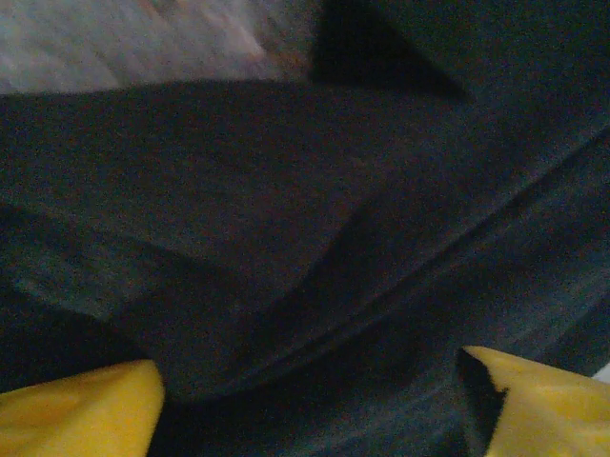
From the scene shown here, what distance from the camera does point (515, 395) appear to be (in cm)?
6.8

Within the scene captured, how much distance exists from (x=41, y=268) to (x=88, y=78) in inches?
1.51

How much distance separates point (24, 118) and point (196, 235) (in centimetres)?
3.6

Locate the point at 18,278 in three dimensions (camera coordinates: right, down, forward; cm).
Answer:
(-5.5, 1.0, 7.3)

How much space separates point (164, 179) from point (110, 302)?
3.2 cm

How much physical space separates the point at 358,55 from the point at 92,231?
0.207ft

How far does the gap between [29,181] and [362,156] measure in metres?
0.064

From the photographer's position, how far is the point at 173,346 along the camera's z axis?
0.089 metres

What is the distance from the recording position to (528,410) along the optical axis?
0.211ft

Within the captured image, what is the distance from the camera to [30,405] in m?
0.067

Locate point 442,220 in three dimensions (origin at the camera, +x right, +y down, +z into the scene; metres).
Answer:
(0.035, -0.002, 0.092)

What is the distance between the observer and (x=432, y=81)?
78 mm

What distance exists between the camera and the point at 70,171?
66 millimetres

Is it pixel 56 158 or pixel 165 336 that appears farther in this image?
pixel 165 336

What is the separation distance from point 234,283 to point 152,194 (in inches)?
1.07

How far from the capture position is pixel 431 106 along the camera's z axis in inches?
3.16

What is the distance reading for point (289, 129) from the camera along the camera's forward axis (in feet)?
0.248

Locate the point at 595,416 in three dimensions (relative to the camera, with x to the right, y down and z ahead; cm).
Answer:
(5.1, 3.2, 6.4)

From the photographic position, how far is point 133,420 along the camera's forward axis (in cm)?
7.9

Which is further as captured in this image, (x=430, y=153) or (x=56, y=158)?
(x=430, y=153)
